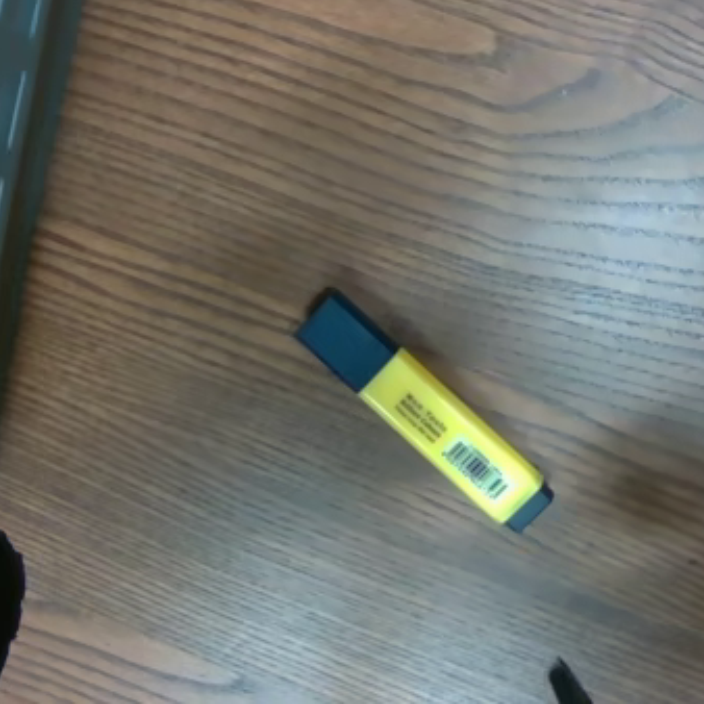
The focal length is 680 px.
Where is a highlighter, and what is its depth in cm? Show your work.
Position in the image: (421, 409)
Endpoints: (312, 310), (537, 515)
Apparent span = sqrt((537 - 312)**2 + (515 - 310)**2) = 304 px
Real span ~ 11.5 cm
Distance = focal length * real span / apparent span = 680 * 11.5 / 304 = 25.7 cm
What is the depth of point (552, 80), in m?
0.248
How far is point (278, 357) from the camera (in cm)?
27.1
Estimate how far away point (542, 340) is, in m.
0.261
